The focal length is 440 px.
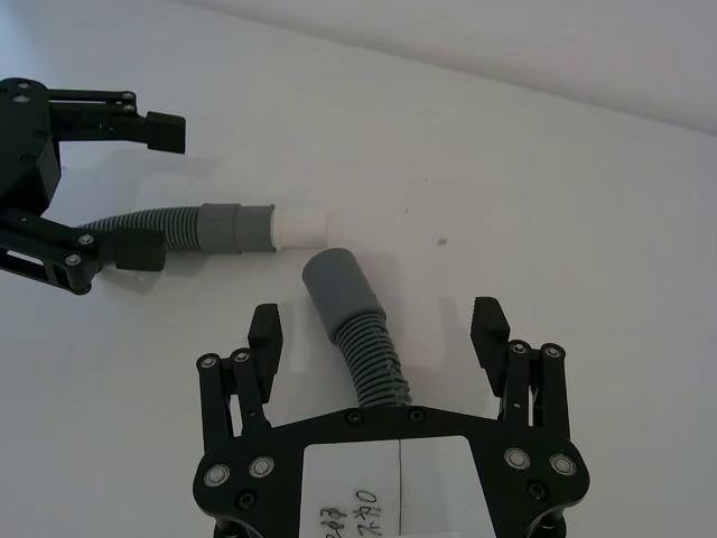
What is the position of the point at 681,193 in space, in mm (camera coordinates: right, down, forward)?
(172, -41, 234)

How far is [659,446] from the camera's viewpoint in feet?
0.551

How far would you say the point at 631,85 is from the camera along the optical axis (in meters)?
0.268

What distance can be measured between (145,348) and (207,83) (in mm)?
192

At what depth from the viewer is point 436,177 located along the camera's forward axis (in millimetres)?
247

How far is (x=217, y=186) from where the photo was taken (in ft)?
0.815

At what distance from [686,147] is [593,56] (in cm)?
7.7

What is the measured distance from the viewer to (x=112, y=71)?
1.022 feet

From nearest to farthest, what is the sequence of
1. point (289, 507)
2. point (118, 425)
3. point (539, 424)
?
point (289, 507), point (539, 424), point (118, 425)

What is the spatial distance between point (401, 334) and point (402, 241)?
51 millimetres

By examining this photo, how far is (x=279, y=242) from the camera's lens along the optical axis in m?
0.216

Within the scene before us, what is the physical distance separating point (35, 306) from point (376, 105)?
0.720 ft

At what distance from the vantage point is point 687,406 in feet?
0.578

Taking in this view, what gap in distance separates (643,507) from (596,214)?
0.137 meters

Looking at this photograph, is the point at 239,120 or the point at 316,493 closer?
the point at 316,493

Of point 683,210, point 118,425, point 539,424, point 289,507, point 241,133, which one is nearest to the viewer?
point 289,507

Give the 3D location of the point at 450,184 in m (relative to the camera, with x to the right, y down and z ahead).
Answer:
(0.050, -0.047, 0.244)

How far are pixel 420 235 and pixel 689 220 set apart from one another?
13.9cm

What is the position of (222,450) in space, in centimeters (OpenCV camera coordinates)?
(-3.5, 4.5, 11.0)

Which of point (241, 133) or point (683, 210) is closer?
point (683, 210)

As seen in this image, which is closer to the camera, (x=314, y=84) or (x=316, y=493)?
(x=316, y=493)

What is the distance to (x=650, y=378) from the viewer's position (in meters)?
0.182

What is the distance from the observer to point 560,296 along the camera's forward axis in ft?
0.670
